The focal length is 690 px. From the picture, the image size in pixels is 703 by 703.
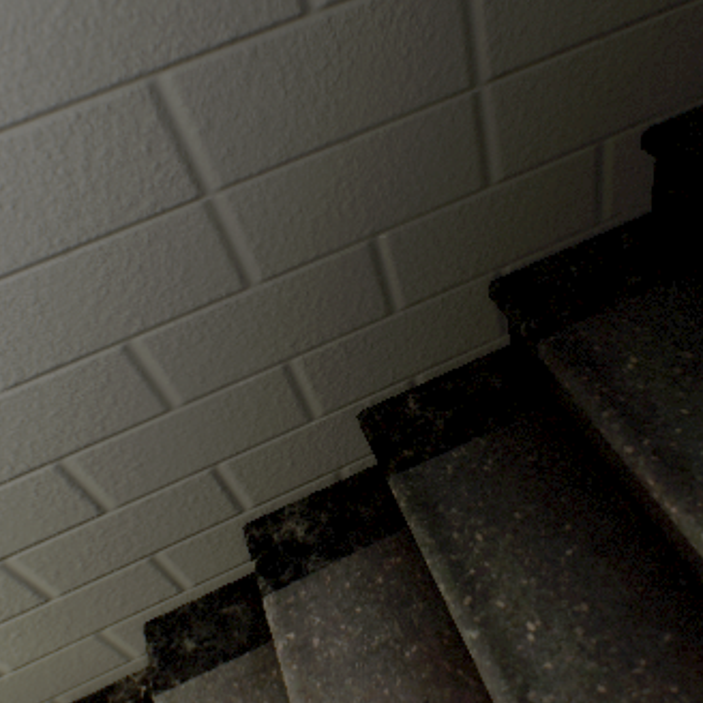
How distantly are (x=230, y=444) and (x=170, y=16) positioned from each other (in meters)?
0.71

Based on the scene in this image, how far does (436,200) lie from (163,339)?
465 mm

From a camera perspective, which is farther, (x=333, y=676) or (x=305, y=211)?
(x=333, y=676)

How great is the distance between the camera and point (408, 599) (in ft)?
3.97

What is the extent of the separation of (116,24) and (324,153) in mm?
294

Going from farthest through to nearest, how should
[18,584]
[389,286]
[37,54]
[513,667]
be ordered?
[18,584], [389,286], [513,667], [37,54]

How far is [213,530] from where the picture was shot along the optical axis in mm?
1382

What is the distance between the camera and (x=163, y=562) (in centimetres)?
139

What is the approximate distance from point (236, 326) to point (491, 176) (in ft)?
1.51

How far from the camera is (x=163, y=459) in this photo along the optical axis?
121cm

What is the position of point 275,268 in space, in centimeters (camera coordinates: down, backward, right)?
(-12, -104, -11)

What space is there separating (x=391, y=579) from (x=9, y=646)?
2.60 feet

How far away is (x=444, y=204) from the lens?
1061mm

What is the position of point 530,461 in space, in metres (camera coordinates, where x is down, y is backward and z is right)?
(0.19, -1.14, 0.30)

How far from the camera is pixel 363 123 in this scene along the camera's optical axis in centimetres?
93

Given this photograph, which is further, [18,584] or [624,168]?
[18,584]

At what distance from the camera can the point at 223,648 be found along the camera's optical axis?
1.42 meters

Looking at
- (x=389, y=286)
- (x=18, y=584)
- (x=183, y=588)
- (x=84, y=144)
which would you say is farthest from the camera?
(x=183, y=588)

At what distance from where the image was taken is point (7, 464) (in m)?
1.10

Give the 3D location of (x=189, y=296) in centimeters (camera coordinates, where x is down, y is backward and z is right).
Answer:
(-8, -102, -23)

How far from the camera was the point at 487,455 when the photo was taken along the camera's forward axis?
1165 millimetres

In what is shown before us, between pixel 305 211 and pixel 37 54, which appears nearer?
pixel 37 54

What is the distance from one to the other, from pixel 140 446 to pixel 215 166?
516 mm
